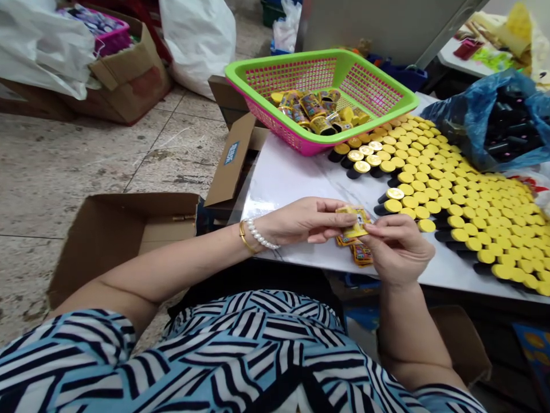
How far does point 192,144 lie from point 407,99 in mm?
1171

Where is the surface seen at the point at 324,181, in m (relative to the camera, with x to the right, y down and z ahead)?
(0.099, -0.066, 0.356)

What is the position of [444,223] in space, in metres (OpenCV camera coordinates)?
(0.355, 0.049, 0.338)

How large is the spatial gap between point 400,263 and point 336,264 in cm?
11.0

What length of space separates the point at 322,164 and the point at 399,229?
240 millimetres

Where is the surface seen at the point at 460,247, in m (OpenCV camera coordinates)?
(0.385, 0.114, 0.330)

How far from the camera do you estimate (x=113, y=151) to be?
1.190 meters

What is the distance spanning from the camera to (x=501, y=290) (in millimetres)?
303

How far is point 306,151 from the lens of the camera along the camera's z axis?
1.139 ft

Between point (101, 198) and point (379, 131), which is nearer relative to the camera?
point (379, 131)

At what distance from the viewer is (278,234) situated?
0.749 feet

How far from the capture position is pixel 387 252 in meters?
0.203

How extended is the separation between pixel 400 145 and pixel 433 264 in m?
0.335

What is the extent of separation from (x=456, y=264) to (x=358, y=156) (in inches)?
13.64

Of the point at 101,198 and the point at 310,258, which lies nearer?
the point at 310,258

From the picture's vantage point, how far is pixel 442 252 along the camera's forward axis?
32.5cm

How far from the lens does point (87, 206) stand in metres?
0.731

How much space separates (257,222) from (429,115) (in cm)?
59.2

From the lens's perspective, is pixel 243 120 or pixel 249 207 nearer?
pixel 249 207

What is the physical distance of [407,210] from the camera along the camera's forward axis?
30.1cm

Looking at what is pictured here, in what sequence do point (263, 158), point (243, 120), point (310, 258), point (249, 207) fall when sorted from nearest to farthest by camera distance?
1. point (310, 258)
2. point (249, 207)
3. point (263, 158)
4. point (243, 120)

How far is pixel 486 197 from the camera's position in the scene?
335mm

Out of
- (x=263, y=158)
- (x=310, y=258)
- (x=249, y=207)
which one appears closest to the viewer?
(x=310, y=258)
